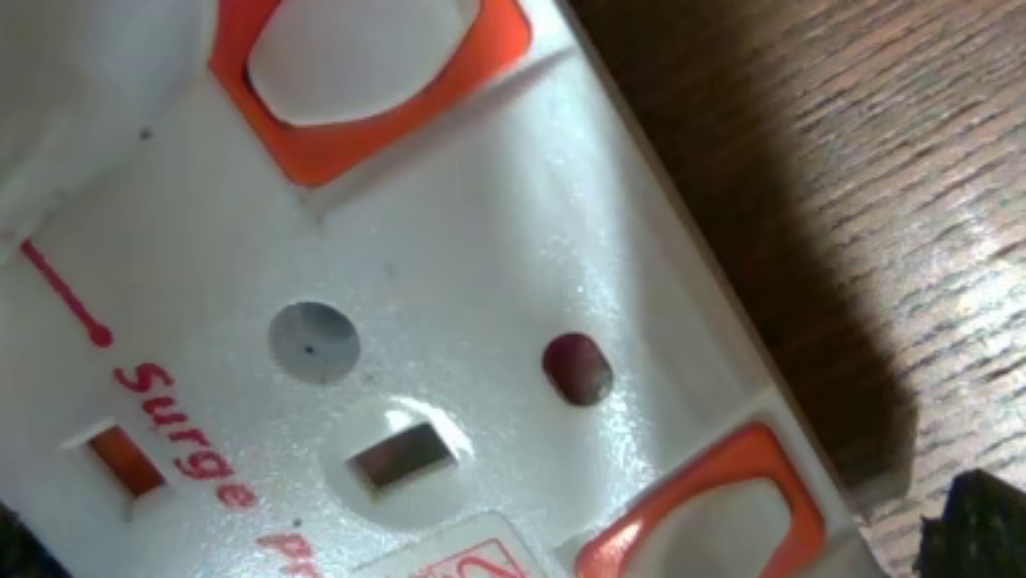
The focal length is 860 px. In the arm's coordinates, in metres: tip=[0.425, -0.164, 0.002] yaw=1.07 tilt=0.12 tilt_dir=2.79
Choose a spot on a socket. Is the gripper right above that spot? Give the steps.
Socket: at (486, 300)
Spot straight below the gripper: (531, 506)
Error right in the picture ≈ -0.003 m
Error up in the picture ≈ 0.033 m
Picture right, in the arm's axes = (cos(yaw), sin(yaw)) = (cos(1.07), sin(1.07)) = (0.480, 0.877)
Picture up, in the arm's axes = (-sin(yaw), cos(yaw)) = (-0.877, 0.480)
Move = error right × picture right + error up × picture up = -0.003 × (0.480, 0.877) + 0.033 × (-0.877, 0.480) = (-0.030, 0.013) m
Goal = tip + move = (0.425, -0.164) + (-0.030, 0.013) = (0.395, -0.151) m
Distance to move = √((-0.030)² + 0.013²) = 0.033 m
Lined up (within 0.02 m)? 0.033 ≥ 0.02, so no
